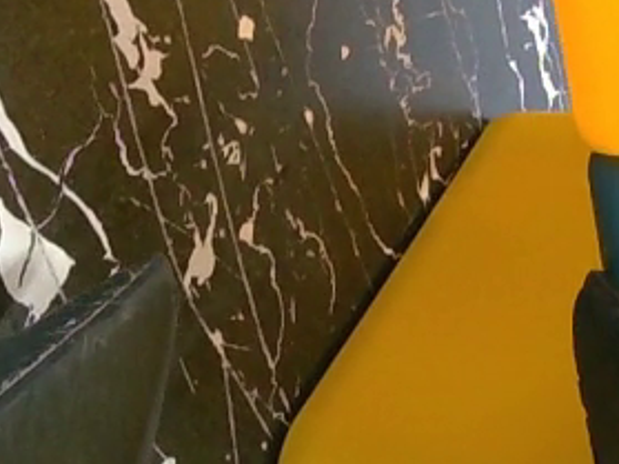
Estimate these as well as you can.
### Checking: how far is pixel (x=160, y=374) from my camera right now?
Approximately 152 millimetres.

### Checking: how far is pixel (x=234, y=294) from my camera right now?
Approximately 213 millimetres.

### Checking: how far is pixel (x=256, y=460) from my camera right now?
Approximately 229 millimetres.

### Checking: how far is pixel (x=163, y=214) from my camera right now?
Approximately 188 millimetres.

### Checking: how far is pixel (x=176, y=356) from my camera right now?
Approximately 197 millimetres.

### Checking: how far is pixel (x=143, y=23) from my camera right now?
Approximately 178 millimetres.

